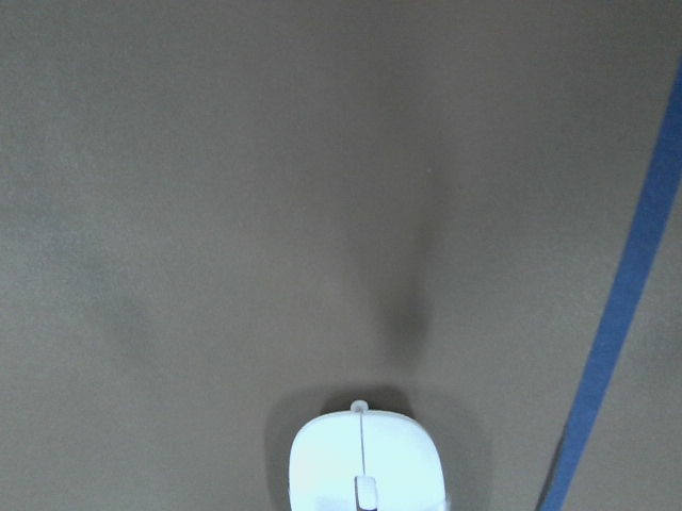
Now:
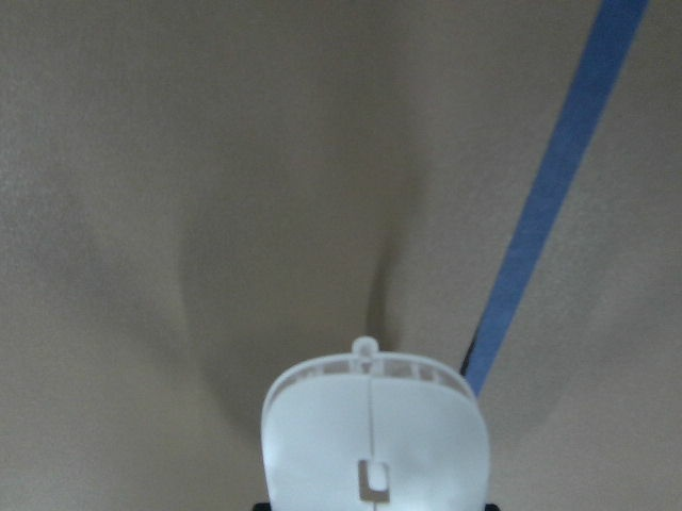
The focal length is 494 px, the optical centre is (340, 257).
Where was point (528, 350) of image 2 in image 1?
[610, 444]
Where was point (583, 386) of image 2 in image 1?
[665, 479]
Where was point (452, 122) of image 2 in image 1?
[538, 260]
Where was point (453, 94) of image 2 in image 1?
[539, 240]
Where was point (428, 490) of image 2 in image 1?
out of view
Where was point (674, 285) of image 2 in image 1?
out of view
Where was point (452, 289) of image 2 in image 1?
[540, 388]
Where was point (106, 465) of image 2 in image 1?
out of view
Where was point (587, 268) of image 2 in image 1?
[659, 372]
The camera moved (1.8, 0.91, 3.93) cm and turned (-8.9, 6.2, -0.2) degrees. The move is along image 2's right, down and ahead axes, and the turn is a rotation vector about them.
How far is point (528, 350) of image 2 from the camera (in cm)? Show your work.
In image 1: (610, 444)
Lens distortion: small
Corrected for the turn = (610, 444) rotated by (8.9, -6.2, 0.2) degrees = (534, 354)
Disparity in x = 534 - 528 = 6 px, too small to triangulate
Depth ≈ 16.6 cm
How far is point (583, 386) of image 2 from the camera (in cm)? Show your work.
In image 1: (665, 479)
Lens distortion: small
Corrected for the turn = (665, 479) rotated by (8.9, -6.2, 0.2) degrees = (578, 383)
Disparity in x = 578 - 583 = -5 px, too small to triangulate
Depth ≈ 17.8 cm
